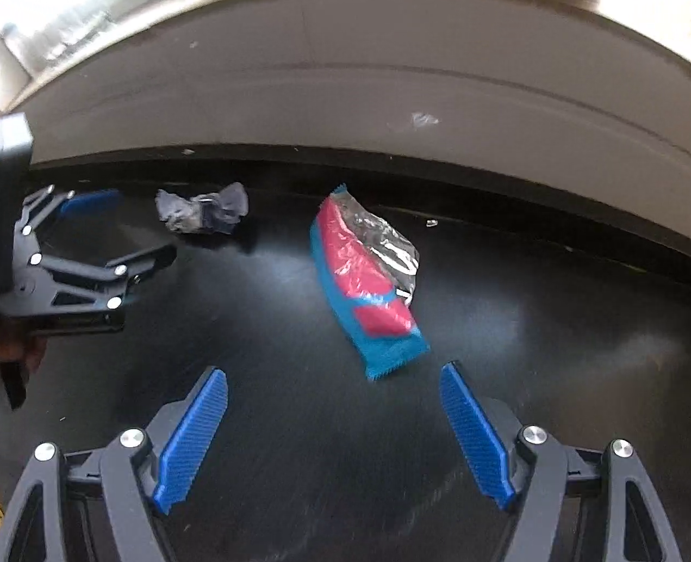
the grey backsplash at x=333, y=90 depth from viewpoint:
18.5 centimeters
3D distance between the small crumb at x=431, y=223 and the crumpled wrapper at x=203, y=213:
17.5 centimeters
camera depth of the black countertop at x=577, y=362:
17.8 centimeters
true distance the black countertop at x=577, y=362 to the grey backsplash at x=333, y=90:
23.7 centimeters
the spot at pixel x=361, y=362 ↔ the spot at pixel x=565, y=211 distance:
16.9 centimeters
nearer item, the crumpled wrapper at x=203, y=213 vs the spot at pixel x=181, y=180:
The crumpled wrapper at x=203, y=213
deeper of the spot at pixel x=449, y=374 and the spot at pixel x=129, y=98:
The spot at pixel x=129, y=98
range to the small crumb at x=431, y=223:
23.8 centimeters
